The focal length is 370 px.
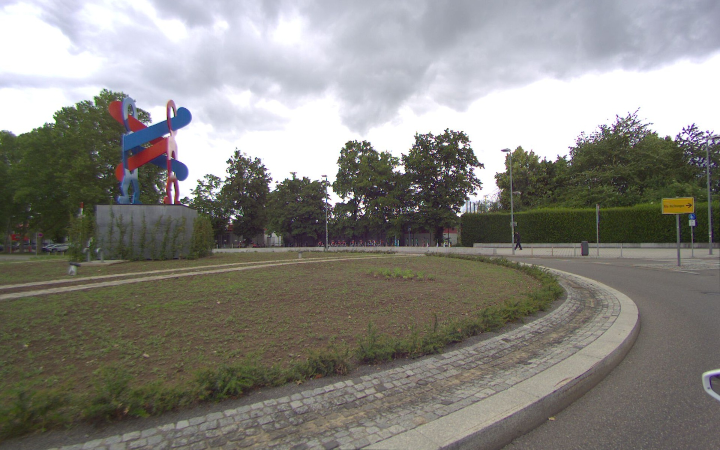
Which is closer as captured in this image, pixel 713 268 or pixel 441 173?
pixel 713 268

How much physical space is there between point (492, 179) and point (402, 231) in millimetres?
15709

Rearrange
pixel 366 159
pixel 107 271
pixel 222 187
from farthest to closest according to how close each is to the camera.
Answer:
pixel 222 187 > pixel 366 159 > pixel 107 271

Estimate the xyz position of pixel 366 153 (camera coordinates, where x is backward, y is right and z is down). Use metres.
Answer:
(-52.61, 0.47, -10.20)

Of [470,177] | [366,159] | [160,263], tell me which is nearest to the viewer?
[160,263]

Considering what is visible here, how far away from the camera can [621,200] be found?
40.1m

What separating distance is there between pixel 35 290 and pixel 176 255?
29.7ft

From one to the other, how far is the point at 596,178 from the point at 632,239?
9821 millimetres

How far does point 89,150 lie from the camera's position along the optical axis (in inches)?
1929

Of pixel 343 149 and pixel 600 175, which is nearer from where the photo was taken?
pixel 600 175

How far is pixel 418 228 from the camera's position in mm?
47227

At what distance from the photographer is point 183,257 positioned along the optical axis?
47.7 ft

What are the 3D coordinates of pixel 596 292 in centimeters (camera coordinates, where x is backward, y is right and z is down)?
(-891, 565, 149)

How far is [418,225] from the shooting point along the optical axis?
47.2 meters

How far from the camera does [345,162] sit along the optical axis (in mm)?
51844

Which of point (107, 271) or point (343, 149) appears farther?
point (343, 149)

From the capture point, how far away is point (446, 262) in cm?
1653

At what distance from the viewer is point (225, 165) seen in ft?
208

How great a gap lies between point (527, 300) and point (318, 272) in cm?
562

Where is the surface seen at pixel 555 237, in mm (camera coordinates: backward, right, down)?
(-39808, 20747, 1033)

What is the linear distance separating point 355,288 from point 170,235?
11.3 m

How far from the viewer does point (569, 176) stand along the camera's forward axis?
43.0 meters

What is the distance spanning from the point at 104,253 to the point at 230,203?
47829 mm
